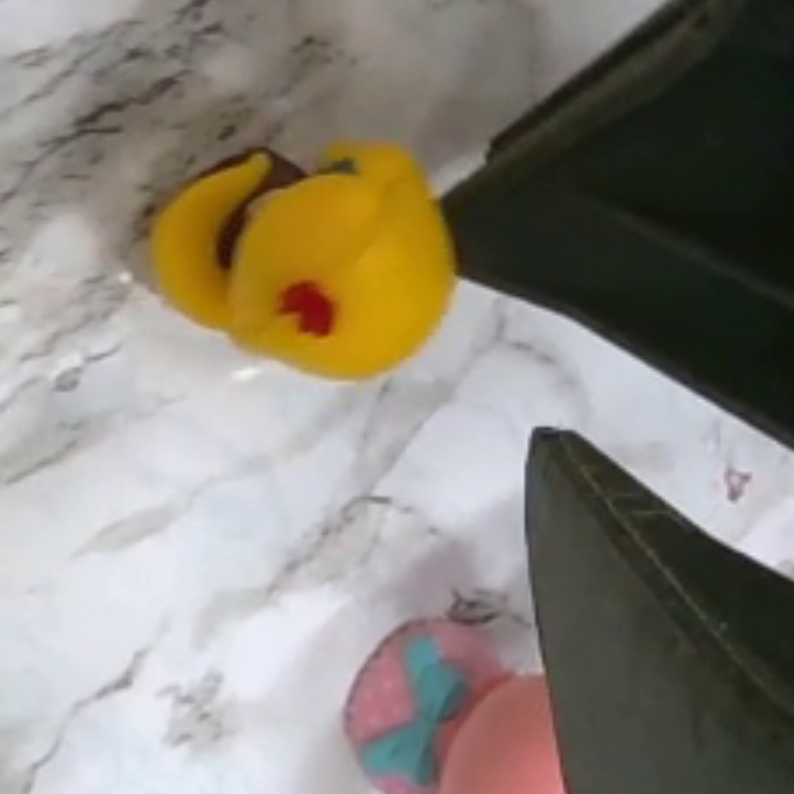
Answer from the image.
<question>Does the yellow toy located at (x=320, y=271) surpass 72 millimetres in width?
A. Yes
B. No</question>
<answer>B</answer>
